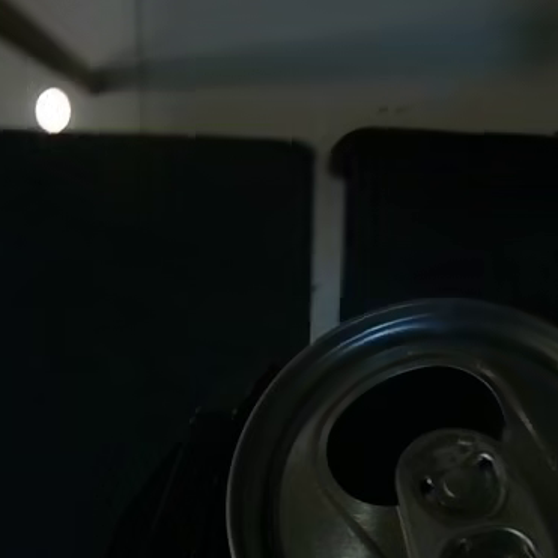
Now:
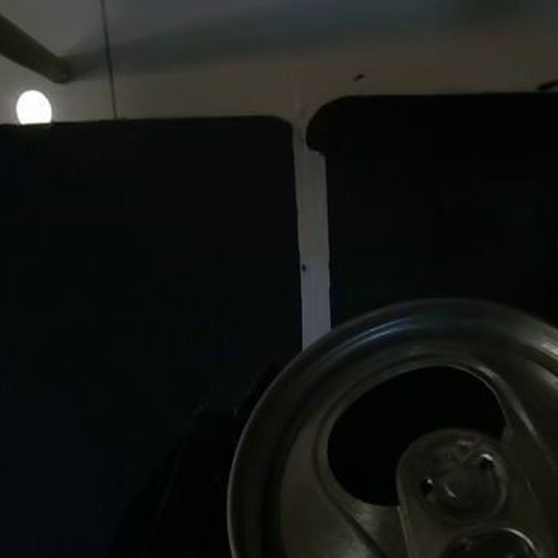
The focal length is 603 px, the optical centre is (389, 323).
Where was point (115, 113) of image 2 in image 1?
[141, 127]
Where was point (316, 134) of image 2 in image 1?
[338, 161]
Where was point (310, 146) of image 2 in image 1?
[331, 172]
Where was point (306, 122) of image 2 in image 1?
[328, 149]
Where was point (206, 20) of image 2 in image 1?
[239, 44]
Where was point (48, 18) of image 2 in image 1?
[85, 31]
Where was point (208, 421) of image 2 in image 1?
on the gripper
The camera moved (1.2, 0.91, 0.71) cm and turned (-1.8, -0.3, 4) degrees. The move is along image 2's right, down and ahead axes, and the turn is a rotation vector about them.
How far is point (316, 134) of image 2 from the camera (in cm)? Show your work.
Same point in image 1: (338, 161)
Lens distortion: small
With the camera's turn undone = (338, 161) rotated by (1.8, 0.3, -4) degrees = (329, 145)
Parallax in x = 329 − 316 = 13 px
Pixels from centre = 329 − 389 = -60 px
Depth = (focal length × move right − pixels from centre × move ahead) / parallax = (603 × 1.2 − (-60) × 0.71) / 13 = (723.6 − (-42.6)) / 13 = 766.2 / 13 = 58.9 cm
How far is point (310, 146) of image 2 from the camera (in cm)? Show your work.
Same point in image 1: (331, 172)
Lens distortion: small
With the camera's turn undone = (331, 172) rotated by (1.8, 0.3, -4) degrees = (323, 156)
Parallax in x = 323 − 310 = 13 px
Pixels from centre = 323 − 389 = -66 px
Depth = (focal length × move right − pixels from centre × move ahead) / parallax = (603 × 1.2 − (-66) × 0.71) / 13 = (723.6 − (-46.86)) / 13 = 770.46 / 13 = 59.3 cm
